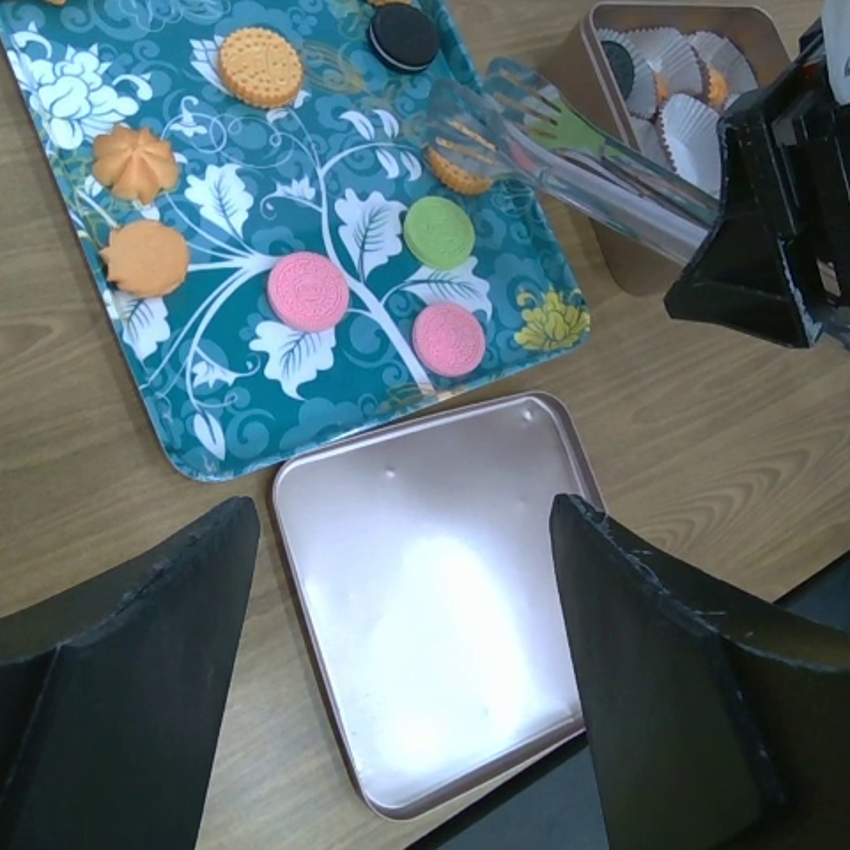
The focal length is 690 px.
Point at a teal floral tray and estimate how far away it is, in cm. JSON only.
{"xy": [319, 176], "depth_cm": 39.8}
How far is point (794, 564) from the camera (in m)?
0.468
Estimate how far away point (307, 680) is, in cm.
33.4
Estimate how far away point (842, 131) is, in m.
0.225
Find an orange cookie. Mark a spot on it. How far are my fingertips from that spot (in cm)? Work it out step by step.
Where the fingertips would meet: at (401, 512), depth ~ 14.9 cm
Orange cookie: at (146, 255), depth ~ 33.7 cm
Ahead = object depth - fingertip depth = 33.7 - 14.9 = 18.8 cm
Right of the fingertips ~ -12.7 cm
Down from the fingertips ~ -10.3 cm
Straight-line distance = sqrt(ahead**2 + right**2 + down**2) = sqrt(18.8**2 + (-12.7)**2 + (-10.3)**2) = 24.9 cm
